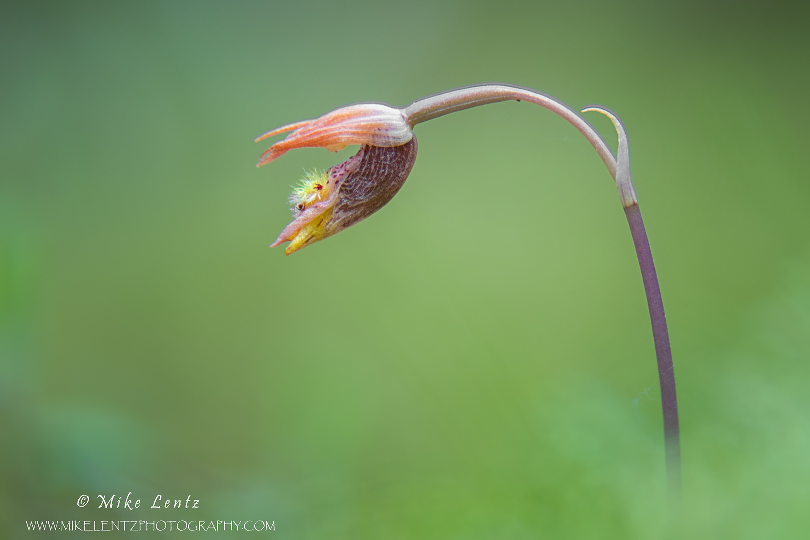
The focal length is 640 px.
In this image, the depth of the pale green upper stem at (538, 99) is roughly 73 mm.
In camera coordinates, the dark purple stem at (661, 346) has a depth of 69 mm.
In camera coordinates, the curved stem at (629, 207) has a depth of 71 mm.
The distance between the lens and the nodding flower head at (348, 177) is 84 mm.
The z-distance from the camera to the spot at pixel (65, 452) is 99 mm.
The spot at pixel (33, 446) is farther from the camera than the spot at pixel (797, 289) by 32 mm.
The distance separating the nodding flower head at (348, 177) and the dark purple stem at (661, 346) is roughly 43 mm.
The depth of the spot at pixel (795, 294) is 67 mm.
